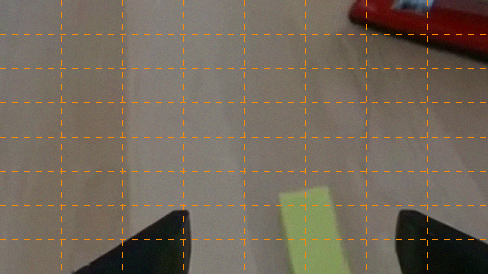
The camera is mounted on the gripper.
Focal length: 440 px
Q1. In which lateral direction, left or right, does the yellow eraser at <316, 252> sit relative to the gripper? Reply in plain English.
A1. Going by the photo, right.

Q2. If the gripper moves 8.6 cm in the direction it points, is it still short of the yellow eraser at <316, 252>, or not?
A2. nope

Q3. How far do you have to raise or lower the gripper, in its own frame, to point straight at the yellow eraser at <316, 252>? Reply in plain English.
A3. Go 3.4 cm down.

